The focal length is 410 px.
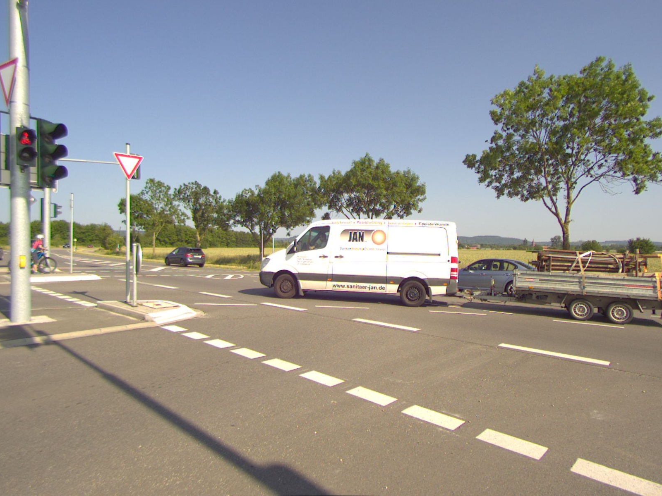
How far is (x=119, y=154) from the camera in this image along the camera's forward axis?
8.55m

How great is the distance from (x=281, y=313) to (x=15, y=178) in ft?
17.2

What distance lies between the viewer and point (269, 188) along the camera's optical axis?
129 feet

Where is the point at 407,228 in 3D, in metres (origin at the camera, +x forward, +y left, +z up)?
(11.18, -2.09, 0.51)

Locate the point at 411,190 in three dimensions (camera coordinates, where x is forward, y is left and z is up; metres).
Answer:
(33.86, -6.66, 4.61)

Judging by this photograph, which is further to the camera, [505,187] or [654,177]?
[505,187]

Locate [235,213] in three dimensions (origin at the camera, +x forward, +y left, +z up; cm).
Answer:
(4716, 1108, 380)

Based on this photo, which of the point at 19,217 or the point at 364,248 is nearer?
the point at 19,217

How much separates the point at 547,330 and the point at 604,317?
10.3 ft

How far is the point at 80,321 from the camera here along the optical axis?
692 centimetres

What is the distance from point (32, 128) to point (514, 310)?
36.4 ft

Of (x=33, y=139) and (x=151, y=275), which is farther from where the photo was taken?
(x=151, y=275)

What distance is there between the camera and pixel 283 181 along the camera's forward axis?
135 feet

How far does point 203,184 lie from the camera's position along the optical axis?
51.0 meters

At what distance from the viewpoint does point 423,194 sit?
3412 cm

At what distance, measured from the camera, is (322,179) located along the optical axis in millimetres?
33346

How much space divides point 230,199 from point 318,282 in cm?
3671

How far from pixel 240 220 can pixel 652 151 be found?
36743 mm

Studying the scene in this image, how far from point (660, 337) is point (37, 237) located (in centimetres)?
2202

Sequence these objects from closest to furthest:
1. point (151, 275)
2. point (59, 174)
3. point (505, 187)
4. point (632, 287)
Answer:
point (59, 174) < point (632, 287) < point (151, 275) < point (505, 187)

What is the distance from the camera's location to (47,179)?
24.0 ft

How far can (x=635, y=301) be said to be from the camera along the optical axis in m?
9.42

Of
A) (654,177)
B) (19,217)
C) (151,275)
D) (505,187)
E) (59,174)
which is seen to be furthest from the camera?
(505,187)
